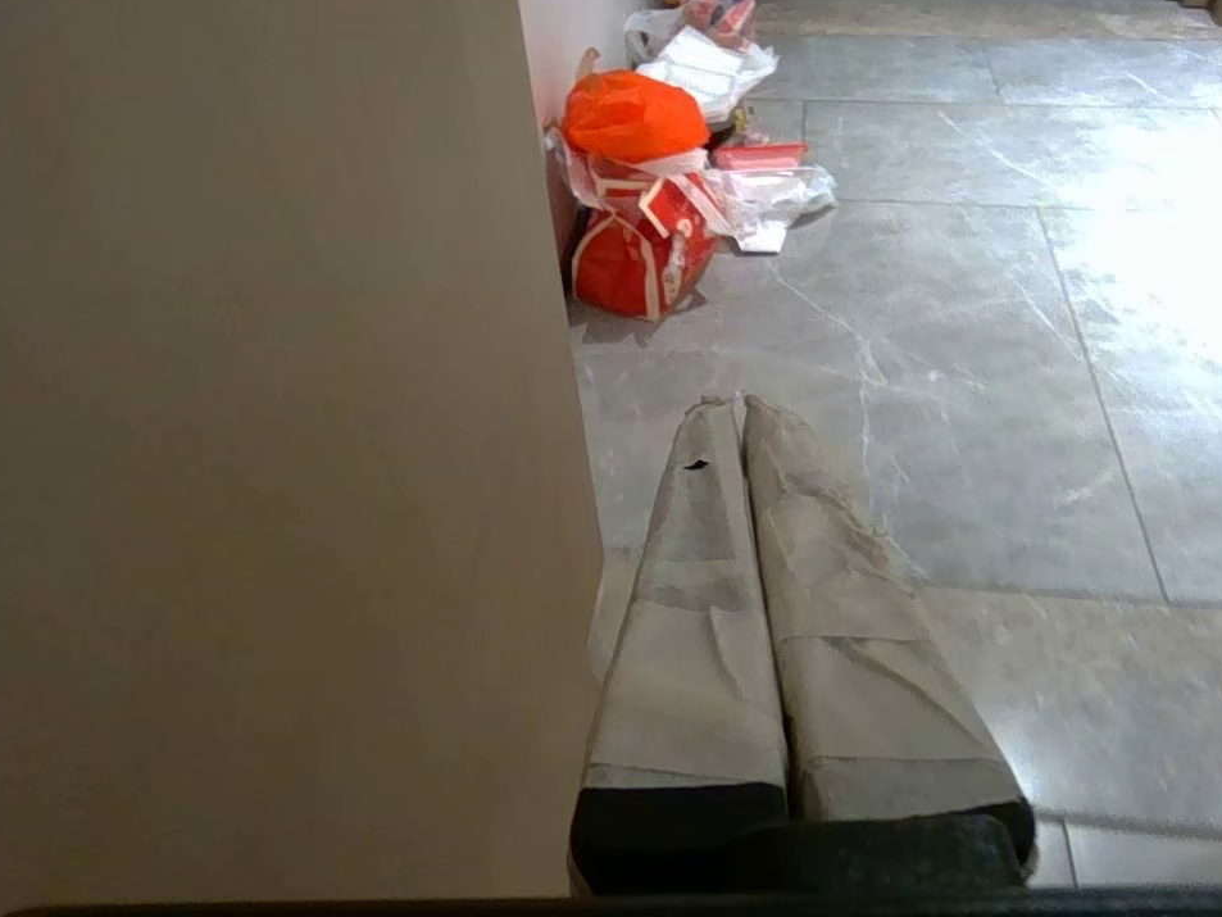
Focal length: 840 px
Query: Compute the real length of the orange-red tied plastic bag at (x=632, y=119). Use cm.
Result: 19.5 centimetres
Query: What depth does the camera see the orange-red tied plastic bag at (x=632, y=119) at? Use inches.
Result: 42.0 inches
